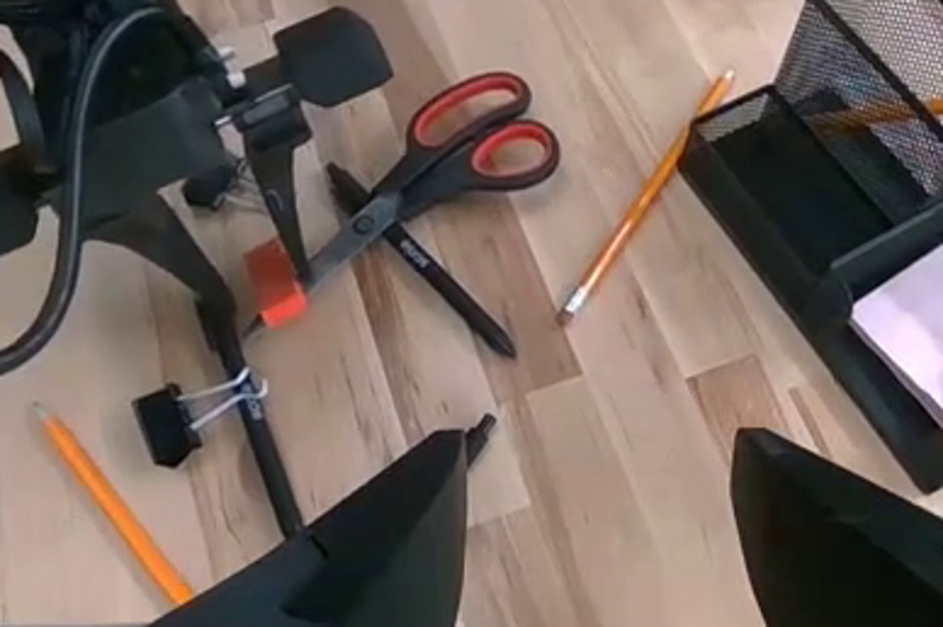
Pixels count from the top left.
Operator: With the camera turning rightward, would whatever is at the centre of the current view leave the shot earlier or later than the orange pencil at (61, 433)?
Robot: later
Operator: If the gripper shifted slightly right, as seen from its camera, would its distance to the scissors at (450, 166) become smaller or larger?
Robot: larger
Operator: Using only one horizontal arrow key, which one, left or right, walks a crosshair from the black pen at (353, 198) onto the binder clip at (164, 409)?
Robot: left
